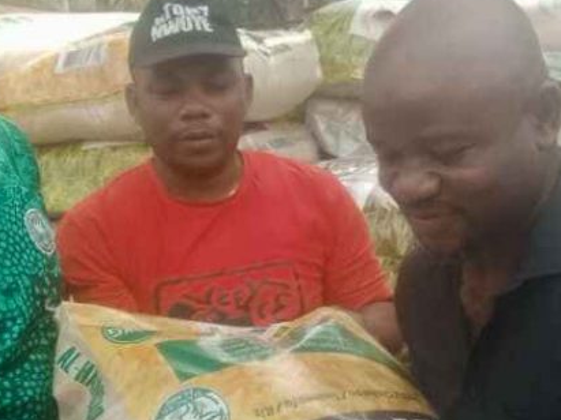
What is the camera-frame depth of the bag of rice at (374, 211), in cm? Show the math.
Opposite edges: (325, 160), (395, 280)
Real size parallel to the image plane ≈ 37.0 cm
Size in pixels = sqrt((395 - 325)^2 + (280 - 160)^2) = 139 px
Focal length ≈ 1110 px
Distance = focal length * real size / size in pixels = 1110 * 37.0 / 139 = 295.5 cm
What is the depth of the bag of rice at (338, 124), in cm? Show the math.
Opposite edges: (311, 99), (369, 156)
Real size parallel to the image plane ≈ 28.5 cm
Size in pixels = sqrt((369 - 311)^2 + (156 - 99)^2) = 81 px
Distance = focal length * real size / size in pixels = 1110 * 28.5 / 81 = 390.6 cm
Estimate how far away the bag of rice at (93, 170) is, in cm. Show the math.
Opposite edges: (47, 210), (143, 145)
Real size parallel to the image plane ≈ 37.7 cm
Size in pixels = sqrt((143 - 47)^2 + (210 - 145)^2) = 116 px
Distance = focal length * real size / size in pixels = 1110 * 37.7 / 116 = 360.8 cm
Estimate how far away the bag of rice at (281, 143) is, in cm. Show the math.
Opposite edges: (241, 139), (320, 155)
Real size parallel to the image plane ≈ 28.4 cm
Size in pixels = sqrt((320 - 241)^2 + (155 - 139)^2) = 81 px
Distance = focal length * real size / size in pixels = 1110 * 28.4 / 81 = 389.2 cm
